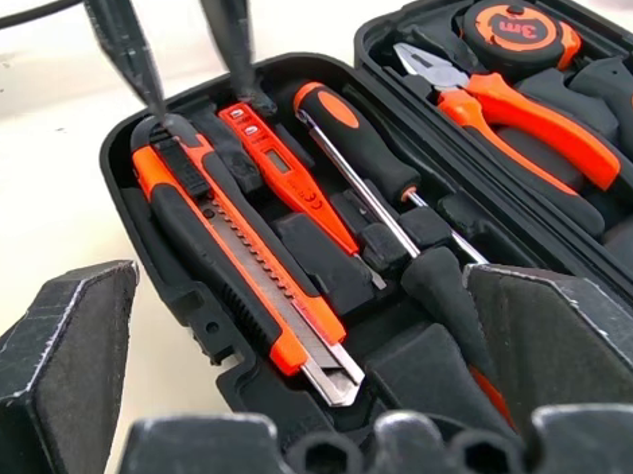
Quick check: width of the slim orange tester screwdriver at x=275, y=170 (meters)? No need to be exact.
Maybe 0.02 m.
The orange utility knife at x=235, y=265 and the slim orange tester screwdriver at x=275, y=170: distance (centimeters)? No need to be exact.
Around 6 cm.
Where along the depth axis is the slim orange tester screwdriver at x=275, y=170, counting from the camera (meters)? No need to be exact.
The camera is 0.25 m from the slim orange tester screwdriver at x=275, y=170.
